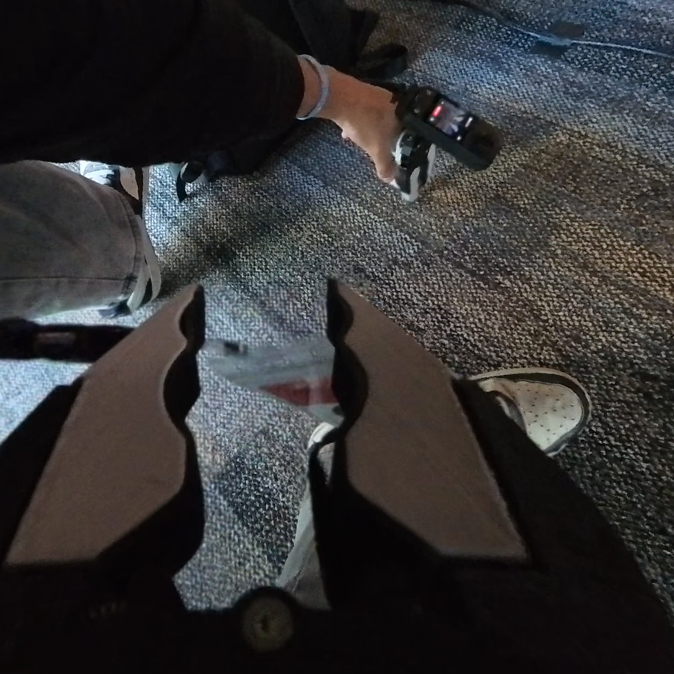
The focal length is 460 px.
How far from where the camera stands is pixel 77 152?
0.304 metres

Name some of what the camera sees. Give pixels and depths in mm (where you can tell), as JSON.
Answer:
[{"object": "white shoe", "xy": [546, 406], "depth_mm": 505}, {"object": "dark sleeve", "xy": [216, 73], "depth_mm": 328}, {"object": "black cable", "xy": [552, 38]}]

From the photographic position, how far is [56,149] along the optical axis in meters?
0.288

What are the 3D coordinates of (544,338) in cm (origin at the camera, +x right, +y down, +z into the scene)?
(24.2, 0.0, 59.1)

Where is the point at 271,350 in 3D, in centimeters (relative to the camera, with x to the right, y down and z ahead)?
(-6.6, 1.2, 42.9)

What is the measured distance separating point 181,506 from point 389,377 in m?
0.048

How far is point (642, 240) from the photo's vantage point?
61.6 centimetres

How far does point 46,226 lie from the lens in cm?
47.7

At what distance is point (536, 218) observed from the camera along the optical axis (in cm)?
65.3

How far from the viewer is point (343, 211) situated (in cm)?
72.1

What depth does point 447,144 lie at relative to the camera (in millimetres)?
526

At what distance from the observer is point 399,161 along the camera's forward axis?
0.559m
